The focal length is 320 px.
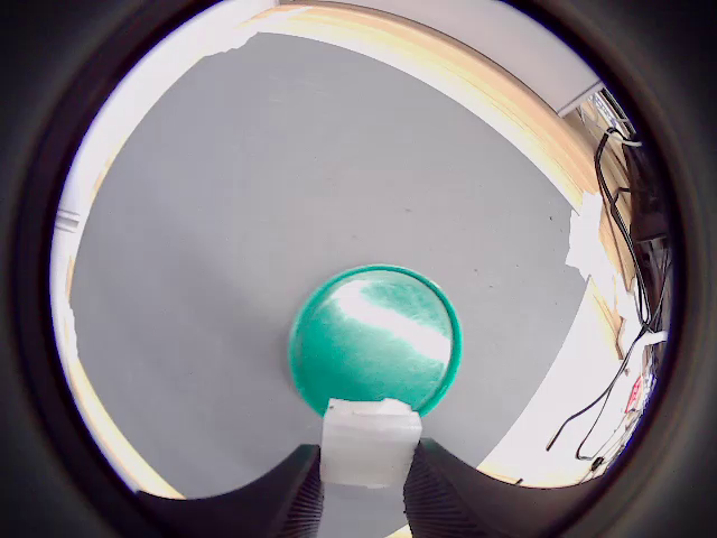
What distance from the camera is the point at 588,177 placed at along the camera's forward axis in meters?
0.173

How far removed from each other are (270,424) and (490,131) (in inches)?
8.83

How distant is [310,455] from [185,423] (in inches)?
5.39

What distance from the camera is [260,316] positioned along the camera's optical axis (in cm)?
15.4

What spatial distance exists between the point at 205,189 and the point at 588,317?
272 millimetres

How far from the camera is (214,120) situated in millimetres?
161

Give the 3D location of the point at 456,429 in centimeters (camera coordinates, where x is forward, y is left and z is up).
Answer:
(15.5, -5.5, -8.8)

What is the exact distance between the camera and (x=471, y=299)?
0.525ft

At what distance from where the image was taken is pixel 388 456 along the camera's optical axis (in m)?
0.076

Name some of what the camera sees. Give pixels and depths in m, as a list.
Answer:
- white block (372, 441): 0.076 m
- lid (374, 336): 0.153 m

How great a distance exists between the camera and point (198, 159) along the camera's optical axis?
0.158m

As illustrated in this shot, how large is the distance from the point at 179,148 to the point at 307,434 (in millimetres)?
200

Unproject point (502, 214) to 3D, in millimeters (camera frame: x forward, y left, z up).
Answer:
(165, -82, 37)

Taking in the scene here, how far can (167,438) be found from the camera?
0.473 ft

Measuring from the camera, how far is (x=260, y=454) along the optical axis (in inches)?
5.84
